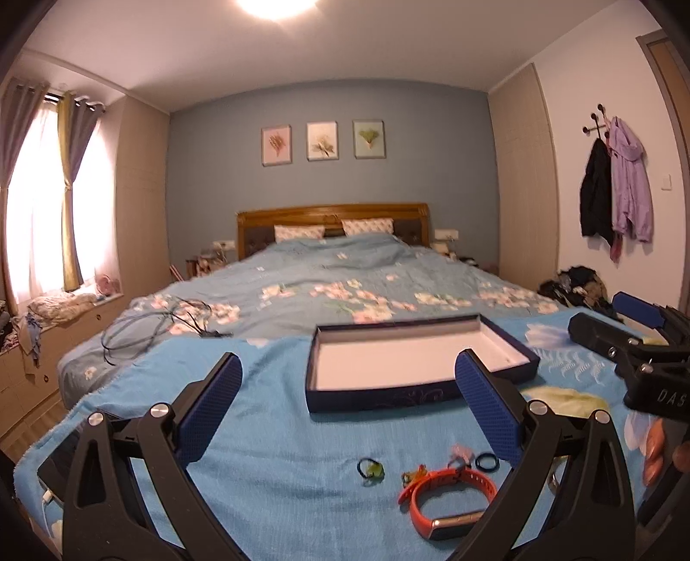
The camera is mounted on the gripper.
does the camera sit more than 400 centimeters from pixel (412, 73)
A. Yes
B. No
B
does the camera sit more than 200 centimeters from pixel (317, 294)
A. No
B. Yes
A
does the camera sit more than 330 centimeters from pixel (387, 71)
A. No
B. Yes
A
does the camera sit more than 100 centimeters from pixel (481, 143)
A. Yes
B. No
A
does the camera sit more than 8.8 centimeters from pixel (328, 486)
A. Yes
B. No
A
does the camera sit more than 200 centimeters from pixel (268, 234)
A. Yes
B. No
A
